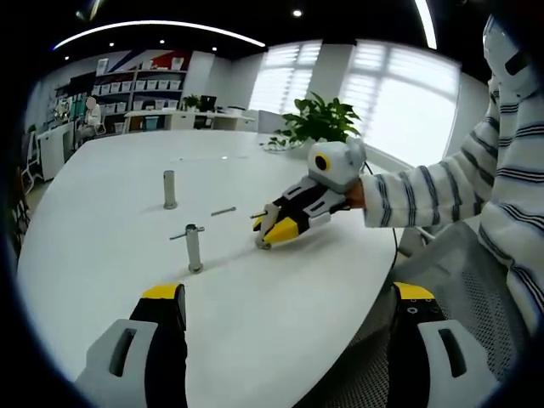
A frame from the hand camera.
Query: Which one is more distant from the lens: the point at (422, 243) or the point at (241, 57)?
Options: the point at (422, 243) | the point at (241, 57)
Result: the point at (241, 57)
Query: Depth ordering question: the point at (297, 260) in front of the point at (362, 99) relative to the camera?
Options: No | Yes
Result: Yes
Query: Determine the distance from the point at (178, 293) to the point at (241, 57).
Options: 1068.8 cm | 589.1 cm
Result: 589.1 cm
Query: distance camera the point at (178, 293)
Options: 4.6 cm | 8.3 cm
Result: 8.3 cm
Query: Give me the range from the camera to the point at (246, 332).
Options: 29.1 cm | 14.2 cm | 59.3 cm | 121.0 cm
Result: 14.2 cm
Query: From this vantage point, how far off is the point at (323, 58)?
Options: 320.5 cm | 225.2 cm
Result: 225.2 cm
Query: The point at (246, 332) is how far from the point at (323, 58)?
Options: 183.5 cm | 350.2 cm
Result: 350.2 cm
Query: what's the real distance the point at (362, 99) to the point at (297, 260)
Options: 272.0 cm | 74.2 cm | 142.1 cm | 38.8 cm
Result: 272.0 cm
